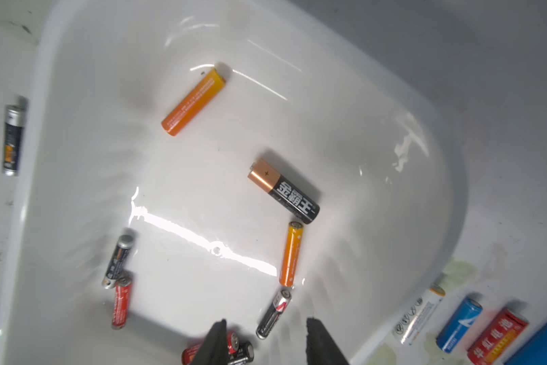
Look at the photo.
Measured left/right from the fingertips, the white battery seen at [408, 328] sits four inches right.
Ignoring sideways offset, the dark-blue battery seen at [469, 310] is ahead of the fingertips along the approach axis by two inches.
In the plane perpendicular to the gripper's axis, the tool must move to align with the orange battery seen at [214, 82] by one inch left and three inches up.
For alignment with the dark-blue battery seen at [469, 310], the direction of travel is right.
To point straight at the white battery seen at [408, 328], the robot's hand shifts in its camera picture down.
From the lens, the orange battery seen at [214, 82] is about five inches away.
